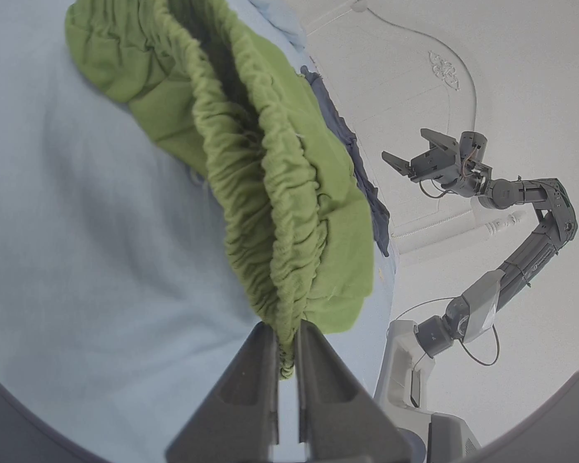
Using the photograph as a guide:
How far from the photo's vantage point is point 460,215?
733mm

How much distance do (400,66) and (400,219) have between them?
2.319 feet

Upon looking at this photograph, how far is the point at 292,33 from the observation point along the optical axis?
573 millimetres

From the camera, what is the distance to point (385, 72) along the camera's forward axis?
2.582 ft

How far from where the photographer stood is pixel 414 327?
451mm

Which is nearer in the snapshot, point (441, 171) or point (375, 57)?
point (441, 171)

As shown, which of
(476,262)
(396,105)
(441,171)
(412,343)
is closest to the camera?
(441,171)

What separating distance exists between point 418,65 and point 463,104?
26.9 centimetres

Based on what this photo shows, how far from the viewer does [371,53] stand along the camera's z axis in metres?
0.803

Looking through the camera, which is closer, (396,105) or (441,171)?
(441,171)

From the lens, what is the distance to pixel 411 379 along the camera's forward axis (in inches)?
13.37

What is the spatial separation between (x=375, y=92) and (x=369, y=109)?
0.308 feet

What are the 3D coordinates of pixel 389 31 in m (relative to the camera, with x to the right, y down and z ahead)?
(0.509, -0.977, 0.736)

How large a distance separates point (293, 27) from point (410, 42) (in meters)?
0.604

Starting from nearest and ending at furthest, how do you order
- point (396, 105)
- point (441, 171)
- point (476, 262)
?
point (441, 171), point (476, 262), point (396, 105)

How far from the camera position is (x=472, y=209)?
27.86 inches

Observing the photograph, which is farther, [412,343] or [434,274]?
[434,274]

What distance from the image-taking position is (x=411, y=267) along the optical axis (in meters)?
0.827

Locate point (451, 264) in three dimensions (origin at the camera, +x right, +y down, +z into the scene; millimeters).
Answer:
(642, 145, 734)

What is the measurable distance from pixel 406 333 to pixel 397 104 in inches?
35.14

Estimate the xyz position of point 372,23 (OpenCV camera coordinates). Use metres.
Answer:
(0.445, -1.066, 0.765)

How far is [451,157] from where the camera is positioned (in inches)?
11.06

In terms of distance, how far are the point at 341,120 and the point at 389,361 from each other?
0.890m
